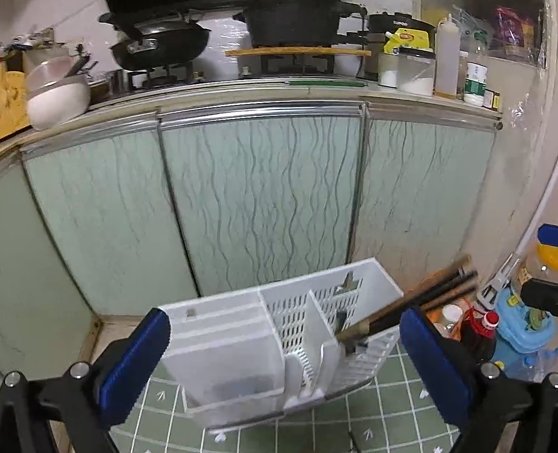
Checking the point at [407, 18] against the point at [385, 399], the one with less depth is the point at [385, 399].
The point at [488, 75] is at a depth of 558 millimetres.
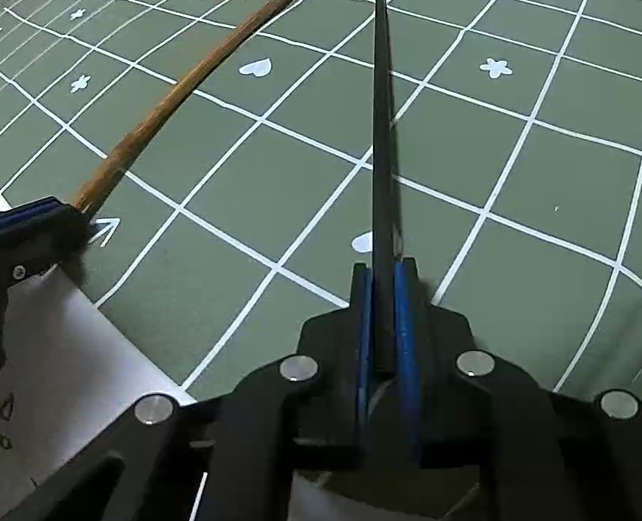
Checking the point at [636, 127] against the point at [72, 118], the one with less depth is the point at [636, 127].
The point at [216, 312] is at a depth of 145 millimetres.
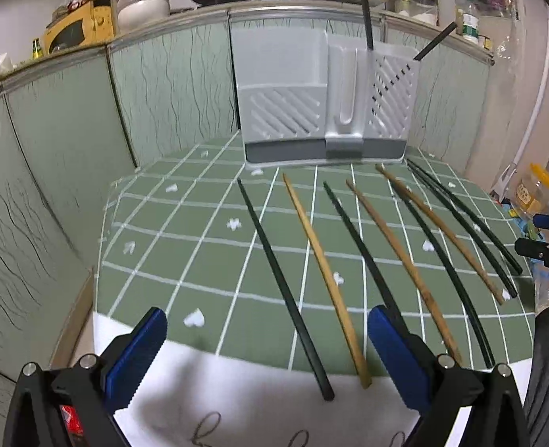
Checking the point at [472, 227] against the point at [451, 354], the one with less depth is the point at [451, 354].
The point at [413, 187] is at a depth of 288 millimetres.
